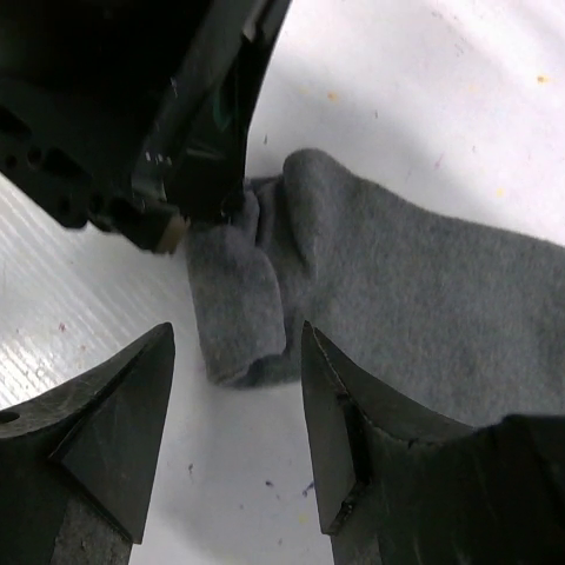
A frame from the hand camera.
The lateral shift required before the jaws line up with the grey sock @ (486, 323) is 105 mm right.
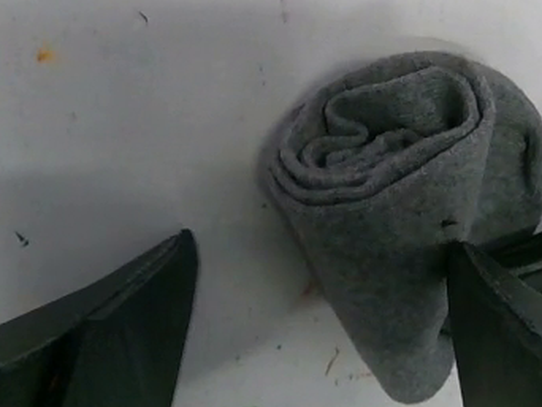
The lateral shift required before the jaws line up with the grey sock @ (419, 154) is 23 mm right.
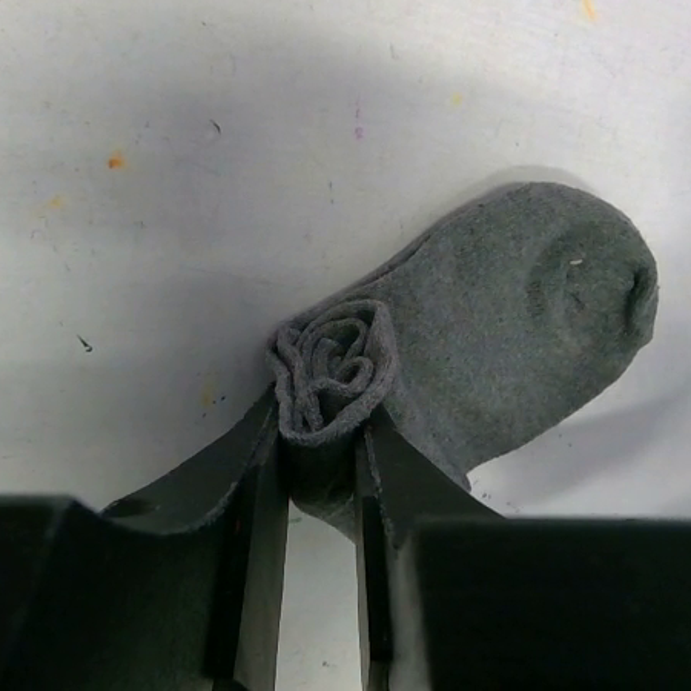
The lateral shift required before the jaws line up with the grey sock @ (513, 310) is 56 mm right.
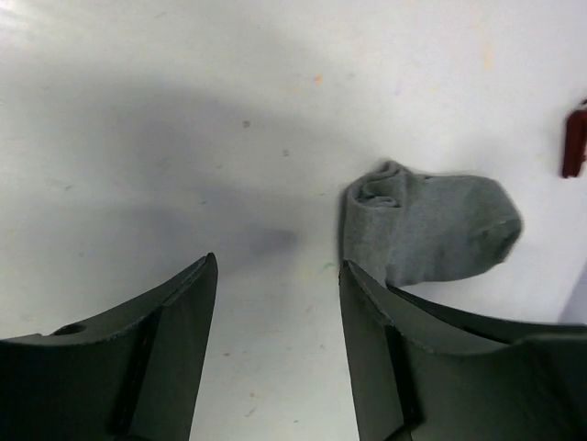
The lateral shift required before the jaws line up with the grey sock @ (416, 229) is 90 mm right.
